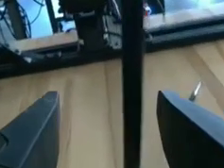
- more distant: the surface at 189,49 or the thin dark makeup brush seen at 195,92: the surface at 189,49
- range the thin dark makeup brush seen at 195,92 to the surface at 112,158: 16.1cm
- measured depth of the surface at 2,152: 6.4cm
